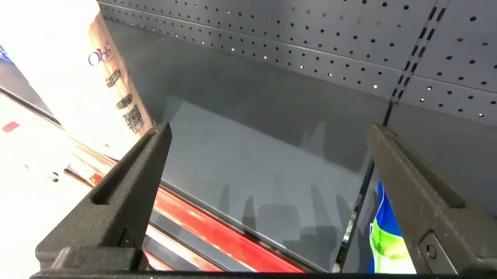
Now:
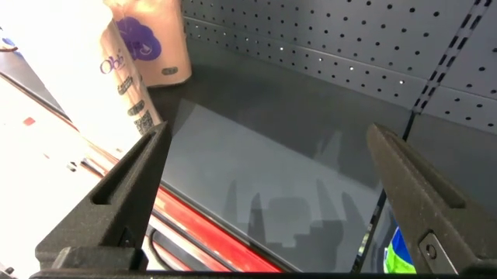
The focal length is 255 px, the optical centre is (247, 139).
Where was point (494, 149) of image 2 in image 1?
[464, 133]
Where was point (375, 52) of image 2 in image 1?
[353, 45]
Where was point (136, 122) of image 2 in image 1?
[124, 116]
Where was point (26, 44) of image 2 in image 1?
[11, 38]
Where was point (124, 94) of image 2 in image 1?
[112, 86]
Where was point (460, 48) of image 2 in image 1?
[429, 39]
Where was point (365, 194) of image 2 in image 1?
[349, 178]
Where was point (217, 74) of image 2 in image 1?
[203, 72]
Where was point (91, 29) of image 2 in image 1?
[79, 21]
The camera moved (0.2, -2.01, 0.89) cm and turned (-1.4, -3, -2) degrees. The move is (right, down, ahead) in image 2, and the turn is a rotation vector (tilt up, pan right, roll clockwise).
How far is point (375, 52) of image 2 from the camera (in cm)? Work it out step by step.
Same point in image 1: (353, 45)
Lens distortion: small
With the camera's turn undone = (353, 45) rotated by (1.4, 3, 2) degrees = (374, 40)
Parallax in y = 40 − 52 = -12 px
Pixels from centre = 40 − 139 = -99 px
Depth = (focal length × move down − pixels from centre × move ahead) ÷ parallax = (255 × (-2.01) − (-99) × 0.89) ÷ (-12) = (-512.55 − (-88.11)) ÷ (-12) = -424.44 ÷ (-12) = 35.4 cm
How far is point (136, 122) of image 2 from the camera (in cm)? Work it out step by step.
Same point in image 1: (124, 116)
Lens distortion: small
With the camera's turn undone = (124, 116) rotated by (1.4, 3, 2) degrees = (141, 106)
Parallax in y = 106 − 122 = -16 px
Pixels from centre = 106 − 139 = -33 px
Depth = (focal length × move down − pixels from centre × move ahead) ÷ parallax = (255 × (-2.01) − (-33) × 0.89) ÷ (-16) = (-512.55 − (-29.37)) ÷ (-16) = -483.18 ÷ (-16) = 30.2 cm
